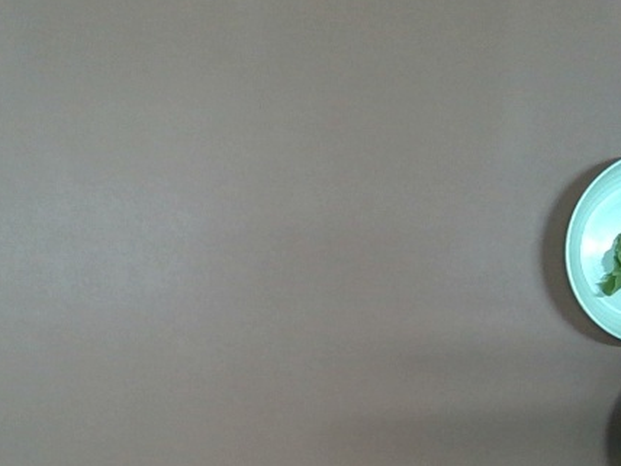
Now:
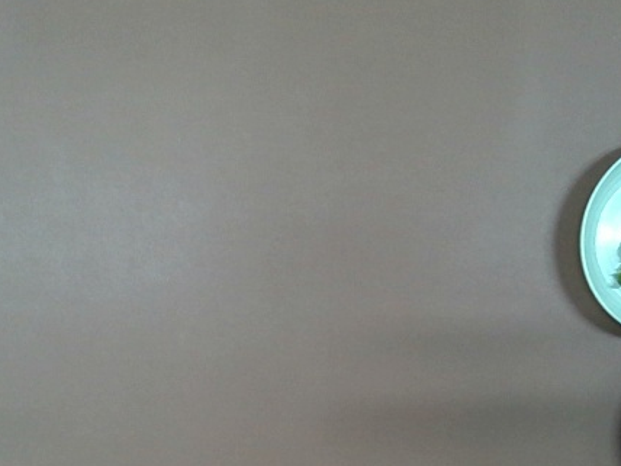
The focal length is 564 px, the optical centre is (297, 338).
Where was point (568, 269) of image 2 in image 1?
[554, 278]
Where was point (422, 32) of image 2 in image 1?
[413, 52]
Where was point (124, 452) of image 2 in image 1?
[122, 456]
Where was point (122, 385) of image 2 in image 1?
[122, 390]
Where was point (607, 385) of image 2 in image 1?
[593, 391]
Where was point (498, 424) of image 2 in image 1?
[488, 429]
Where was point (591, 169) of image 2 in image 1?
[575, 182]
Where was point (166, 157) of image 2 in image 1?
[166, 169]
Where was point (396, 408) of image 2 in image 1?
[389, 413]
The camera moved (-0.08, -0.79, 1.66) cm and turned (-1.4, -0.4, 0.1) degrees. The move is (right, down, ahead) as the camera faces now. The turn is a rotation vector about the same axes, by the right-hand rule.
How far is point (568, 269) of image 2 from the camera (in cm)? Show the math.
Match in image 1: (554, 278)
Lens distortion: small
Corrected for the turn = (554, 278) rotated by (1.4, 0.4, -0.1) degrees = (559, 263)
Shift in x = 559 - 568 = -9 px, too small to triangulate
Depth ≈ 56.7 cm
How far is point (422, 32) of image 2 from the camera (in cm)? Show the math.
Match in image 1: (413, 52)
Lens distortion: small
Corrected for the turn = (413, 52) rotated by (1.4, 0.4, -0.1) degrees = (418, 34)
Shift in x = 418 - 422 = -4 px, too small to triangulate
Depth ≈ 54.0 cm
